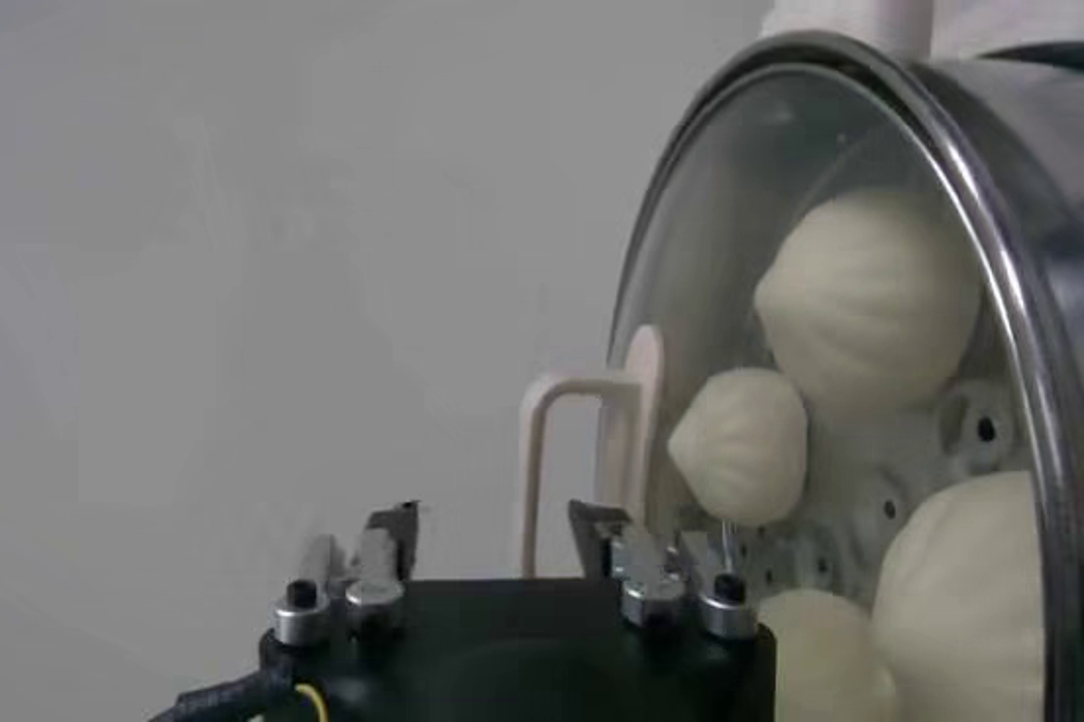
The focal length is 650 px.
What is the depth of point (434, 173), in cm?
51.9
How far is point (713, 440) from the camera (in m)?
0.296
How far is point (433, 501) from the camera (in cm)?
54.0
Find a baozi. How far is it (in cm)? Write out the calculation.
Location: (737, 440)
Edges: (737, 369), (737, 522)
Size in pixels = 522 - 369 = 153 px
Physical size: about 7.1 cm
Depth = focal length * physical size / size in pixels = 650 * 7.1 / 153 = 30.2 cm
